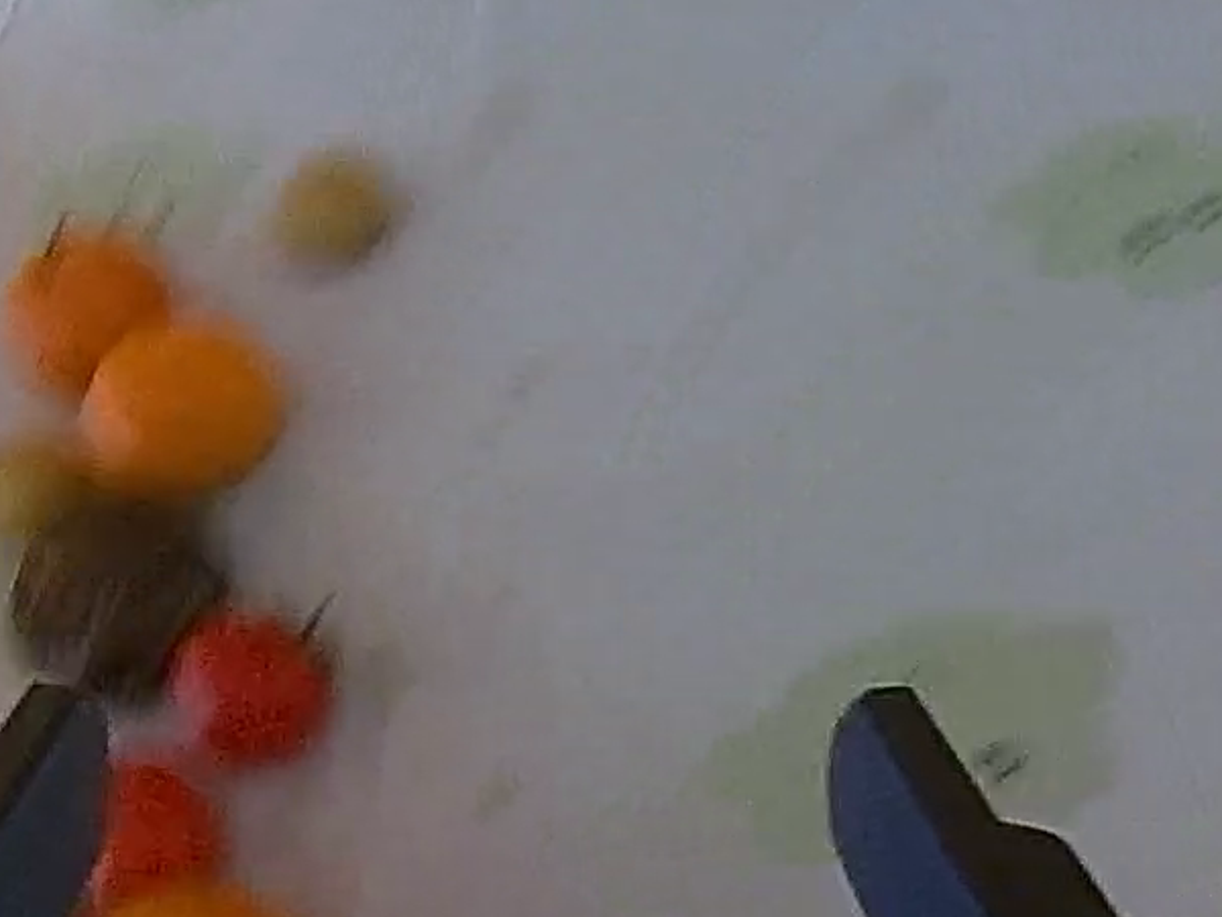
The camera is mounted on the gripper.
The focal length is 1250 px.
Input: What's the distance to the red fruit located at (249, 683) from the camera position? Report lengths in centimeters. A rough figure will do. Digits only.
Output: 20
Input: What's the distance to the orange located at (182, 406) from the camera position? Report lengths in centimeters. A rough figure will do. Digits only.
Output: 22
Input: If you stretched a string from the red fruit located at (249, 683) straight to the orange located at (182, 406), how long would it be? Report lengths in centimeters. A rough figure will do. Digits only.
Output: 5
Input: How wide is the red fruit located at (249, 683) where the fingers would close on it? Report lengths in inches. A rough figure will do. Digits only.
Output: 1
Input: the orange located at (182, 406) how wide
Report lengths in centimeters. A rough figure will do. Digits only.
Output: 4
